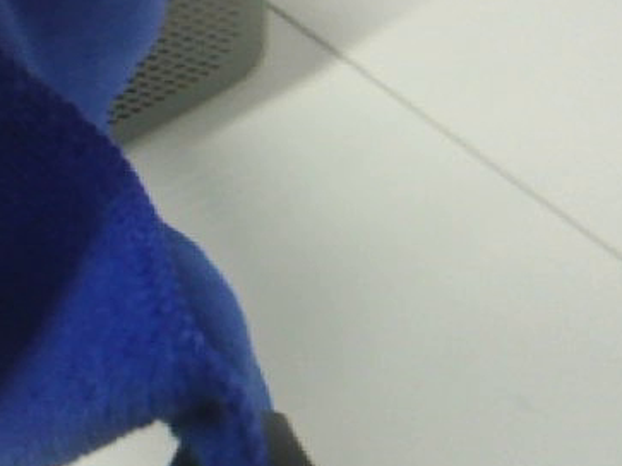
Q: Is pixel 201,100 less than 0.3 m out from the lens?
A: No
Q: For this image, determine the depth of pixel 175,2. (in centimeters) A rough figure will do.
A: 59 cm
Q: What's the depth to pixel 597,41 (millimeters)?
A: 719 mm
